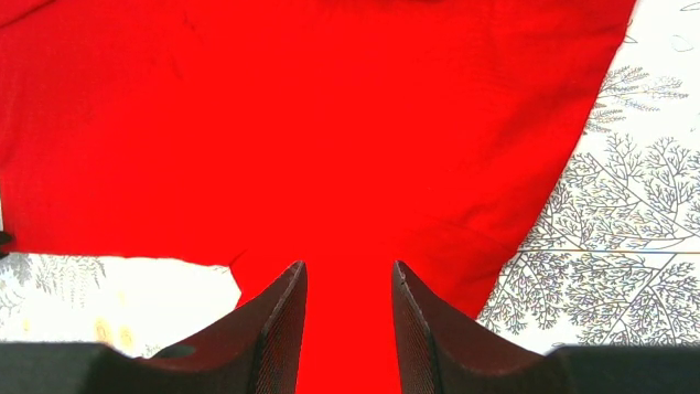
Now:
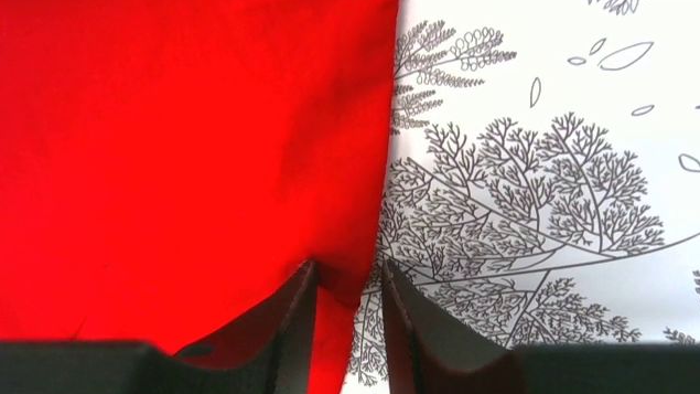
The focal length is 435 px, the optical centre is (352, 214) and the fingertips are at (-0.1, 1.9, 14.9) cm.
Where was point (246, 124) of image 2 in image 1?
[476, 108]
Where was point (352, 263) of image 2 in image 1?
[514, 227]
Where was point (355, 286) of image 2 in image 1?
[511, 244]
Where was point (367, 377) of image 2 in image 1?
[493, 326]
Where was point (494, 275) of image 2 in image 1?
[630, 251]
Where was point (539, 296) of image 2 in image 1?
[663, 274]
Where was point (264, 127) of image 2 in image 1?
[489, 112]
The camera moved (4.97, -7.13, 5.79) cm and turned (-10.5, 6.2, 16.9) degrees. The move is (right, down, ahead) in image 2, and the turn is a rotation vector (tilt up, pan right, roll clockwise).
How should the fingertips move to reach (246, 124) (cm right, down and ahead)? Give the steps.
Match in image 1: (476, 108)
Lens distortion: small
Corrected for the turn = (476, 108) rotated by (10.5, -6.2, -16.9) degrees = (384, -4)
Parallax in x = 384 - 246 = 138 px
Pixels from centre = 384 - 352 = 32 px
Depth = (focal length × move right - pixels from centre × move ahead) / parallax = (435 × 4.97 - 32 × 5.79) / 138 = (2161.95 - 185.28) / 138 = 1976.67 / 138 = 14.3 cm
Right of the camera = (x - centre x) × depth / focal length = (246 - 352) × 14.3 / 435 = -3.5 cm
Down from the camera = (y - centre y) × depth / focal length = (124 - 214) × 14.3 / 435 = -3.0 cm
From the fingertips = (right, down, depth) - fingertips = (-3.5, -3.0, 14.3) - (-0.1, 1.9, 14.9) = (-3.4, -4.9, -0.6) cm
Between the fingers? no
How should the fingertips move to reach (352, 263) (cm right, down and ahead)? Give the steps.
Match in image 1: (514, 227)
Lens distortion: small
Corrected for the turn = (514, 227) rotated by (10.5, -6.2, -16.9) degrees = (451, 108)
Parallax in y = 108 - 263 = -155 px
Pixels from centre = 108 - 214 = -106 px
Depth = (focal length × move down - pixels from centre × move ahead) / parallax = (435 × (-7.13) - (-106) × 5.79) / (-155) = (-3101.55 - (-613.74)) / (-155) = -2487.81 / (-155) = 16.1 cm
Right of the camera = (x - centre x) × depth / focal length = (352 - 352) × 16.1 / 435 = 0.0 cm
Down from the camera = (y - centre y) × depth / focal length = (263 - 214) × 16.1 / 435 = 1.8 cm
From the fingertips = (right, down, depth) - fingertips = (0.0, 1.8, 16.1) - (-0.1, 1.9, 14.9) = (0.1, -0.1, 1.2) cm
Between the fingers? maybe
